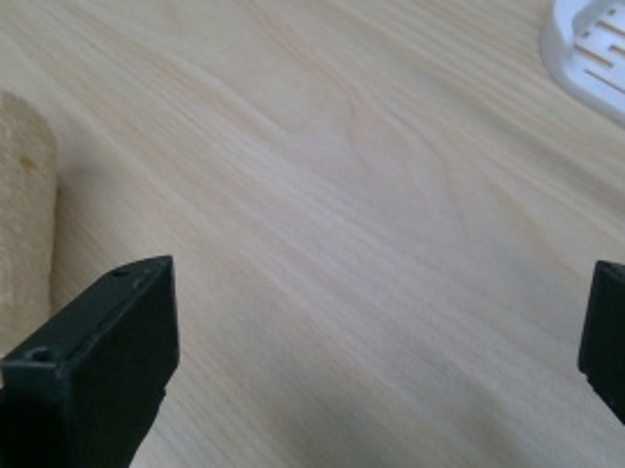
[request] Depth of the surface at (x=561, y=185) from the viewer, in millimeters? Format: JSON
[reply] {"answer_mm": 156}
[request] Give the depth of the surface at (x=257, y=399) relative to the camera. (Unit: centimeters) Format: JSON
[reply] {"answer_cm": 13.0}
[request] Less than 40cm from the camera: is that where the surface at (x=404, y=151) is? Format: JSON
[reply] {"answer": true}
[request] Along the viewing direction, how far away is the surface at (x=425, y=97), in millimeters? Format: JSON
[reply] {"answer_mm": 178}
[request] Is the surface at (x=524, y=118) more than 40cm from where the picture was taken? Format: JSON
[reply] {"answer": false}
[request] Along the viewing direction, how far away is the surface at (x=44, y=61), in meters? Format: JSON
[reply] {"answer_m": 0.200}
